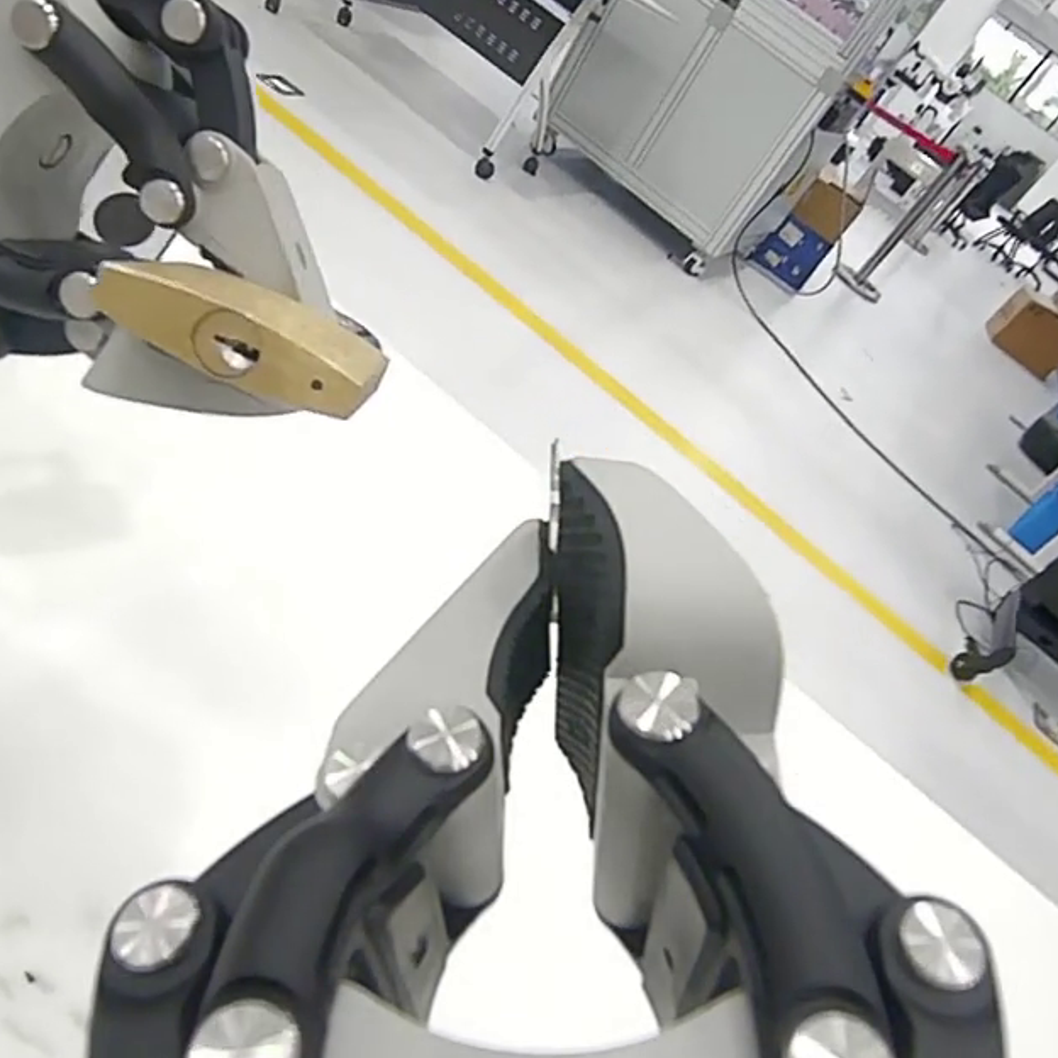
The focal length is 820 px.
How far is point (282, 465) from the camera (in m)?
0.415
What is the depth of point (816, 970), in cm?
6.4
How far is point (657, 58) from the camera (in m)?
2.839
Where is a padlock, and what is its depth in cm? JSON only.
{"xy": [248, 339], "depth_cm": 13.9}
